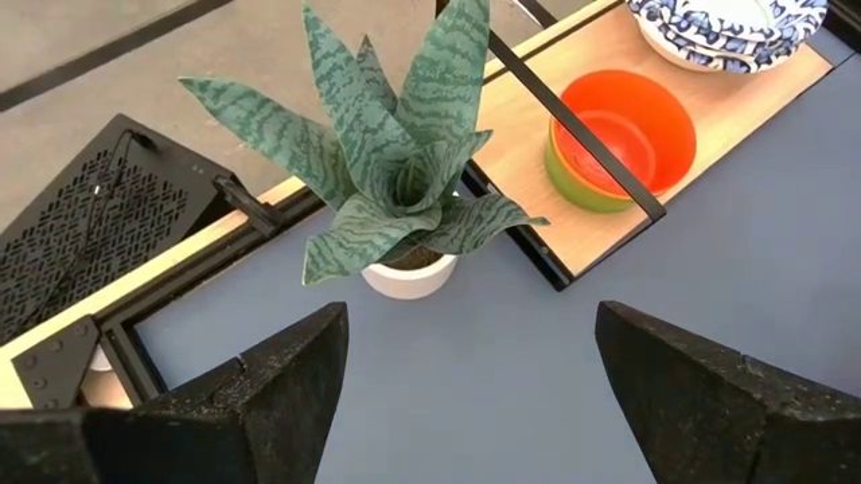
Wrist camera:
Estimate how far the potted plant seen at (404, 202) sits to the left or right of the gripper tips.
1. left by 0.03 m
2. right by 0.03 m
1
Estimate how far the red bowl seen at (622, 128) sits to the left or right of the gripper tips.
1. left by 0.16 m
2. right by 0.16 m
2
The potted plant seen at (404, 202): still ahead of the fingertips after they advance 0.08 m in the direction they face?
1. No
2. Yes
2
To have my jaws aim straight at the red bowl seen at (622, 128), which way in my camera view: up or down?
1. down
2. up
2
